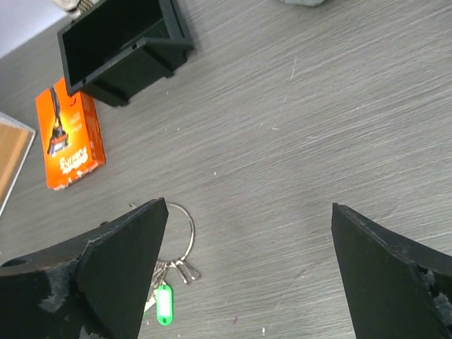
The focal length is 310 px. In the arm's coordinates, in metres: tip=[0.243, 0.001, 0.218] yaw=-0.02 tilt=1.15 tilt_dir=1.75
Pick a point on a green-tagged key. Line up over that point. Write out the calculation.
Green-tagged key: at (165, 293)
Where the gripper would land: (326, 229)
Gap right in the image ≈ -0.202 m
Gap up in the image ≈ -0.079 m
Image right, in the arm's axes = (cos(yaw), sin(yaw)) = (cos(-0.02), sin(-0.02)) = (1.000, -0.020)
Image up, in the arm's axes = (-sin(yaw), cos(yaw)) = (0.020, 1.000)
Move = gap right · image right + gap up · image up = -0.202 · (1.000, -0.020) + (-0.079) · (0.020, 1.000) = (-0.204, -0.075) m
Goal = tip + move = (0.243, 0.001) + (-0.204, -0.075) = (0.039, -0.074) m
Distance to move = √((-0.204)² + (-0.075)²) = 0.217 m
Lined up to begin with (within 0.02 m)? 0.217 ≥ 0.02, so no
